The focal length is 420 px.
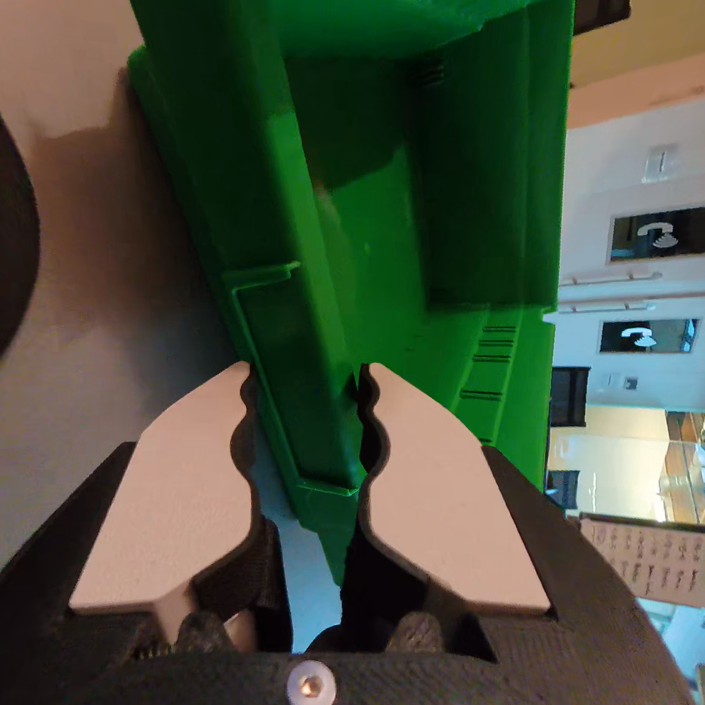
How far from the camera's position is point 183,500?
2.90 inches

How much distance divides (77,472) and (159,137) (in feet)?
0.310

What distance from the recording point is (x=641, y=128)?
12.913 ft

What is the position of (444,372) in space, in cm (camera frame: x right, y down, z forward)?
(5.8, 1.6, 28.4)

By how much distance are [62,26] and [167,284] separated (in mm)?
64

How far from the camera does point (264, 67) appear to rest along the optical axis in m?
0.096

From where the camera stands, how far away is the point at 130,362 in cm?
11.7

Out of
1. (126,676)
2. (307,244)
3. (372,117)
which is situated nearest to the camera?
(126,676)

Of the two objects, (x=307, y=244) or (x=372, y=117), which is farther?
(x=372, y=117)

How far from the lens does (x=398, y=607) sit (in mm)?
68

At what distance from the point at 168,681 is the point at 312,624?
213 millimetres

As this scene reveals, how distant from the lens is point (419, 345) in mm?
318

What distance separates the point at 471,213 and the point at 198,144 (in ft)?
0.894

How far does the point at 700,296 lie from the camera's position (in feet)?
14.626

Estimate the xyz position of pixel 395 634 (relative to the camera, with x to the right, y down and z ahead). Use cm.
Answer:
(0.6, 3.9, 5.5)

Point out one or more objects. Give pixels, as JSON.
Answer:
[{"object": "empty green bin", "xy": [330, 231]}]

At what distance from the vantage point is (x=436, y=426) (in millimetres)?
101
